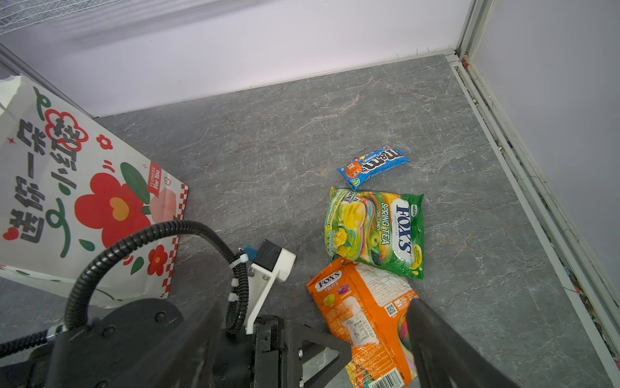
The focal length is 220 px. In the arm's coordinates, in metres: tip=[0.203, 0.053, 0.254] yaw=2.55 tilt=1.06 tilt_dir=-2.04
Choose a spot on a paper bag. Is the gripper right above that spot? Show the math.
Paper bag: at (84, 201)
Where the gripper would land: (348, 330)
Error right in the picture ~ -0.303 m
Error up in the picture ~ 0.125 m
Picture right, in the arm's axes = (cos(yaw), sin(yaw)) = (cos(2.55), sin(2.55)) = (-0.830, 0.558)
Picture up, in the arm's axes = (-sin(yaw), cos(yaw)) = (-0.558, -0.830)
Move = error right * picture right + error up * picture up = -0.303 * (-0.830, 0.558) + 0.125 * (-0.558, -0.830) = (0.182, -0.273) m
Goal = tip + move = (0.203, 0.053) + (0.182, -0.273) = (0.385, -0.220) m
Length of the move = sqrt(0.182**2 + (-0.273)**2) = 0.328 m
Lined up (within 0.02 m)? 0.328 >= 0.02, so no
